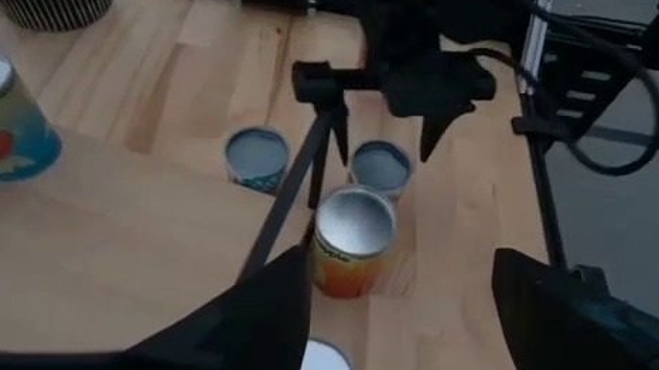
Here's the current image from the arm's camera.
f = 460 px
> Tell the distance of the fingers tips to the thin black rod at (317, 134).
217 millimetres
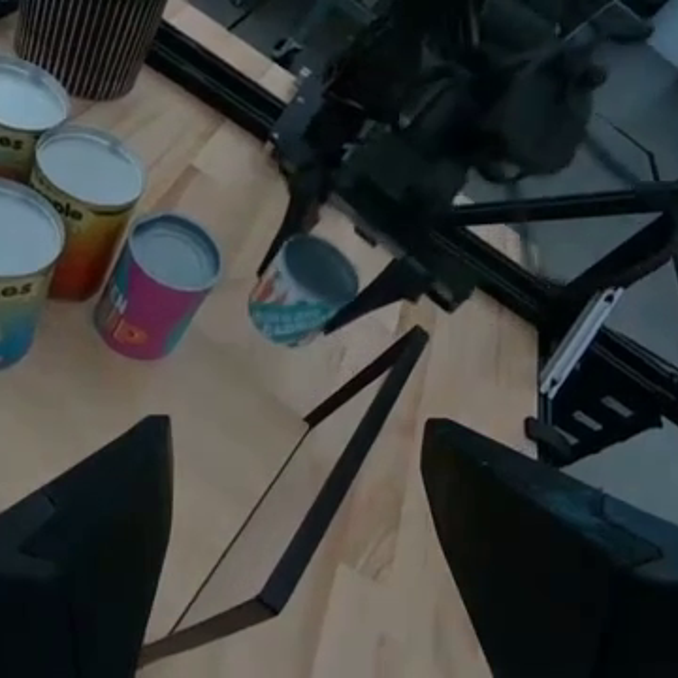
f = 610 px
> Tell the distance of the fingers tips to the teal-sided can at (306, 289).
326 millimetres
